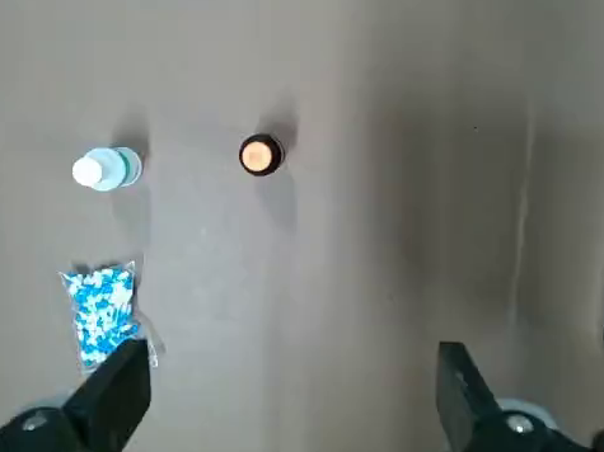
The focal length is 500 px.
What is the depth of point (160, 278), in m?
0.601
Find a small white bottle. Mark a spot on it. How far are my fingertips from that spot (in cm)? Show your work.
Where the fingertips would meet: at (296, 349), depth ≈ 15.6 cm
Small white bottle: at (107, 169), depth ≈ 50.4 cm
Forward = object depth − fingertip depth = 50.4 − 15.6 = 34.8 cm
Right of the fingertips ≈ -21.2 cm
Down from the fingertips ≈ -7.2 cm
Straight-line distance = √(forward² + right² + down²) = √(34.8² + (-21.2)² + (-7.2)²) = 41.4 cm
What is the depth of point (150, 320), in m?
0.605
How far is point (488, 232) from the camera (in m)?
0.608
